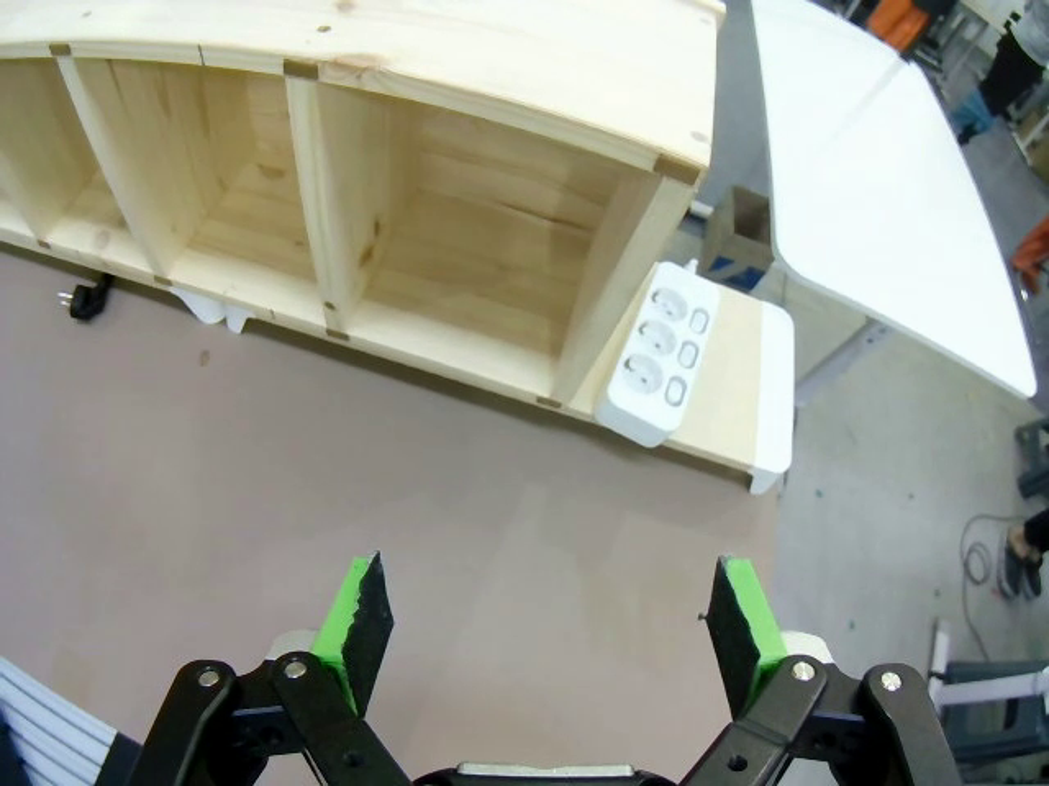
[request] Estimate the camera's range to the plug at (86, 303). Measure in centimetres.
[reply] Approx. 50.3 cm
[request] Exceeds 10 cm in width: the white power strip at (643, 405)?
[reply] No
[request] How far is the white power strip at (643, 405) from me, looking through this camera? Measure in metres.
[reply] Approx. 0.483 m
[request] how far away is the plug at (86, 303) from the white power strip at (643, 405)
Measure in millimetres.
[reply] Approx. 573 mm
